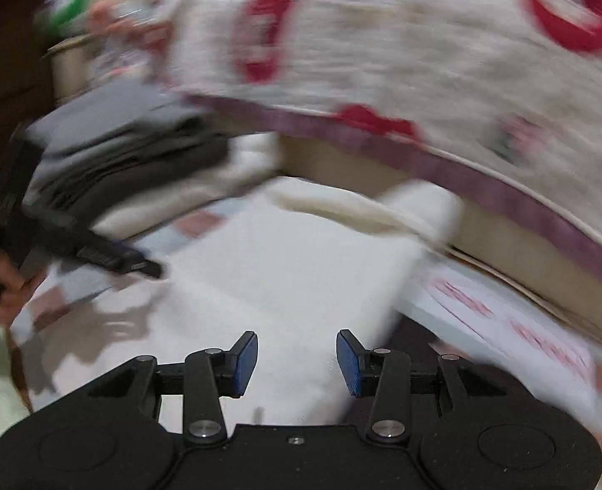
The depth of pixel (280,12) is 47.6cm.
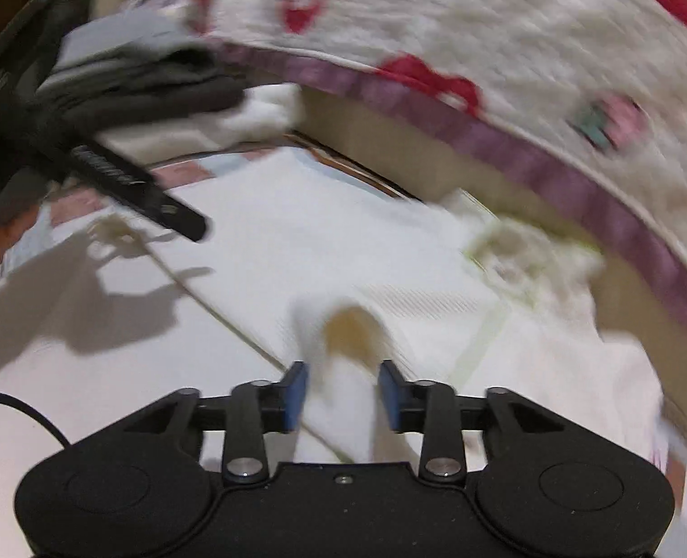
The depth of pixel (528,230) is 32.4cm.
